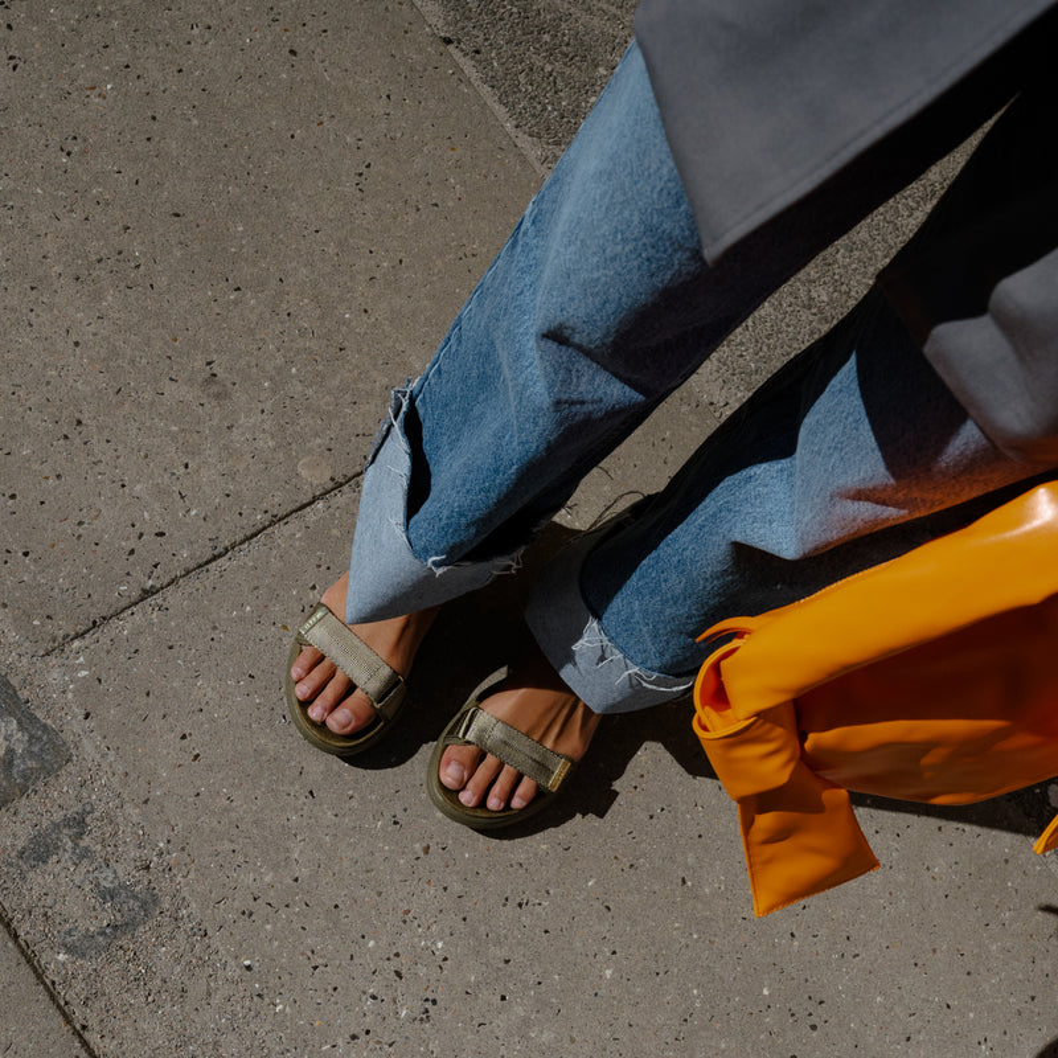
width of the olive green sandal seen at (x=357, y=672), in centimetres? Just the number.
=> 9
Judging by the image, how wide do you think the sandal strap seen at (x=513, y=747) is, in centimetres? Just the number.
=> 3
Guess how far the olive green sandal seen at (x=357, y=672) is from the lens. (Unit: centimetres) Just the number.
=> 120
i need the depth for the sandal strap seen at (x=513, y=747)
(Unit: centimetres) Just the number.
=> 121
